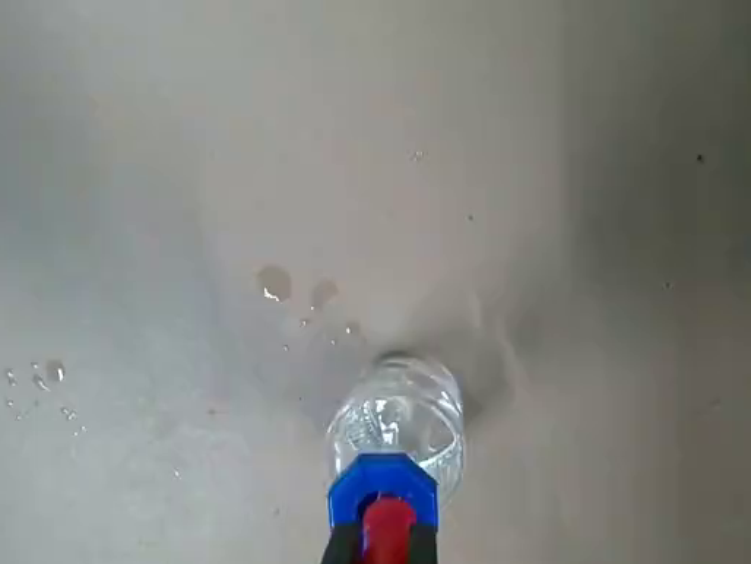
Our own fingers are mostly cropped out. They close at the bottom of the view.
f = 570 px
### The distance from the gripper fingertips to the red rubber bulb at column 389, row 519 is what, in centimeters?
0.9

